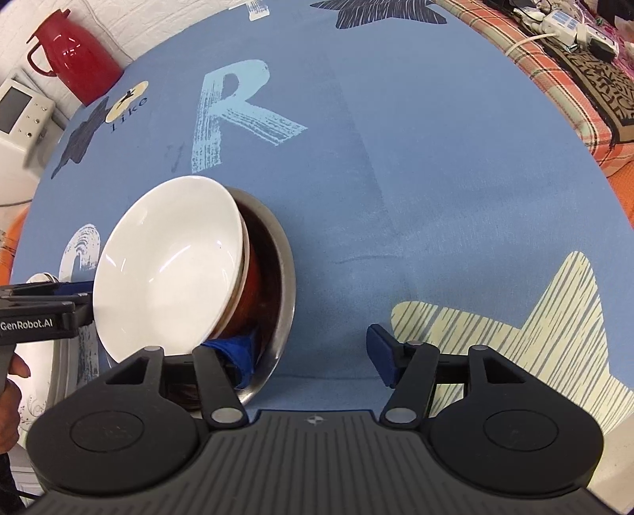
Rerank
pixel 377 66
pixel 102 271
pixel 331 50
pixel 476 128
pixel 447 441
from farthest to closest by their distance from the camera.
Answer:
pixel 331 50, pixel 377 66, pixel 476 128, pixel 102 271, pixel 447 441

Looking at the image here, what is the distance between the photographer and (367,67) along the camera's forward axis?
255mm

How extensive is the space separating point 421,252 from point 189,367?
5.73 inches

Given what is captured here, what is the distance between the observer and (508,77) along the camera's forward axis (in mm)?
211

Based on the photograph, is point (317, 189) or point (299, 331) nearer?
point (299, 331)

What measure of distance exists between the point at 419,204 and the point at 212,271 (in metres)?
0.136

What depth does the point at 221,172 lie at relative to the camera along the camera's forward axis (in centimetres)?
24.4

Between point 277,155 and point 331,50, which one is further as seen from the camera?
point 331,50

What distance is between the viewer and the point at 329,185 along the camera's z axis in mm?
210

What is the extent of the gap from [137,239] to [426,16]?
1.422 ft

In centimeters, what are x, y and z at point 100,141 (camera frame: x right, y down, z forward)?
(-36.3, -19.5, 36.9)

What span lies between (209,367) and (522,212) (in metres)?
0.204

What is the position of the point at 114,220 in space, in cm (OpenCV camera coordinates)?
(-22.2, -4.1, 26.8)

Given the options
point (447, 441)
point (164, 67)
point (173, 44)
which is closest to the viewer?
point (447, 441)

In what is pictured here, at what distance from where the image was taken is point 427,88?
0.226 metres

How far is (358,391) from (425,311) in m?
0.060

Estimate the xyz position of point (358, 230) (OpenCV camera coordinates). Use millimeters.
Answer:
(27, -18, 191)

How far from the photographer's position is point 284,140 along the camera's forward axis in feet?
0.786

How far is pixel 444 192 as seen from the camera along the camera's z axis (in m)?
0.185

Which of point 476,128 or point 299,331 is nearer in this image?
point 299,331

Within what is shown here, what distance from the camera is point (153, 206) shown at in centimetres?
14.8

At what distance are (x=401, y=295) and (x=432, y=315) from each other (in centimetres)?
2.2

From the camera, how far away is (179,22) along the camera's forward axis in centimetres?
49.4
